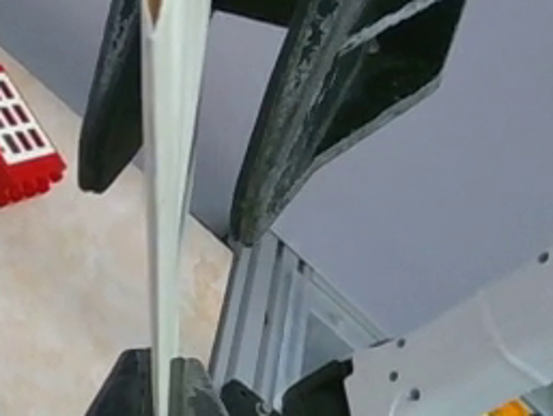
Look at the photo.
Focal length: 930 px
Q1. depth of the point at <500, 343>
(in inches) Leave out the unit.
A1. 21.2

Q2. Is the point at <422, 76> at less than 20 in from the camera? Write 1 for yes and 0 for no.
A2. 1

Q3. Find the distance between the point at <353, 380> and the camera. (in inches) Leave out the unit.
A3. 23.6

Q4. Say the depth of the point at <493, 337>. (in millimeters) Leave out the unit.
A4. 542

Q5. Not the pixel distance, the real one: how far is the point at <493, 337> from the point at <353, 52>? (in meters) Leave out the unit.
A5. 0.378

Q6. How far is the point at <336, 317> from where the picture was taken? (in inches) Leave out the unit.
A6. 36.8

